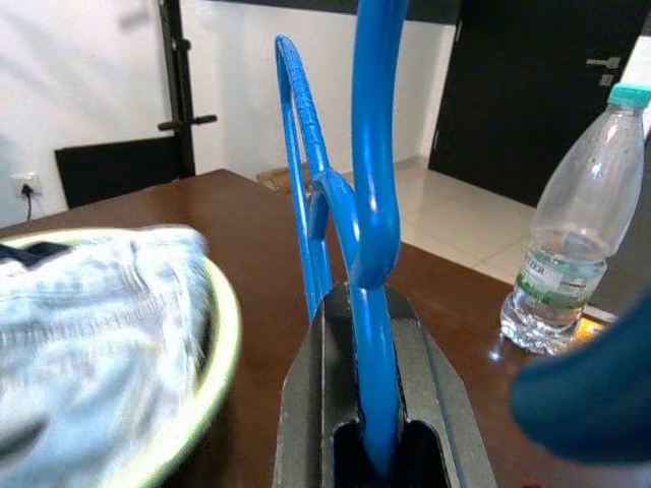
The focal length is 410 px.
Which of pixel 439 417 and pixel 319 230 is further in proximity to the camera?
pixel 319 230

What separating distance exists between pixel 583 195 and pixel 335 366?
1.243 ft

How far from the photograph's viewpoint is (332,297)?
87 mm

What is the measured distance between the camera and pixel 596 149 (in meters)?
0.356

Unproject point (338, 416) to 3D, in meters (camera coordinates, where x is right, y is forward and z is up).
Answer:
(0.002, 0.063, -0.027)

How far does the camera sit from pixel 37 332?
28.6cm

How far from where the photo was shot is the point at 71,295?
0.310 metres

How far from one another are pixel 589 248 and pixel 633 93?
135 millimetres

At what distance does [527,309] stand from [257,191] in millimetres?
548

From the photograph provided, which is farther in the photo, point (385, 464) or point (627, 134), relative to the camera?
point (627, 134)

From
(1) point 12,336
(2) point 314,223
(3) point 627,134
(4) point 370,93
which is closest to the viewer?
(4) point 370,93

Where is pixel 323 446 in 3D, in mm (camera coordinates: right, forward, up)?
(0, 59, -30)

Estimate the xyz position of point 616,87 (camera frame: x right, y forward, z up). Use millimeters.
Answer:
(246, 347, 127)

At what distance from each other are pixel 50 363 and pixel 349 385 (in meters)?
0.280

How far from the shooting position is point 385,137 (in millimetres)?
61

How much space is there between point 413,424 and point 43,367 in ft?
0.951

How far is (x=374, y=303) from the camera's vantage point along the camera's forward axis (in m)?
0.069

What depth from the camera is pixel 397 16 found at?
0.055m

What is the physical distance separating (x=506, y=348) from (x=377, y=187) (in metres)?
0.469

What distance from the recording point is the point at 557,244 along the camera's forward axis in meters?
0.388

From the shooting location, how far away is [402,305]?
85 mm

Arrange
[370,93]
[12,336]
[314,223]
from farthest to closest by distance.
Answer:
[12,336], [314,223], [370,93]

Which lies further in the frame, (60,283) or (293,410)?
(60,283)
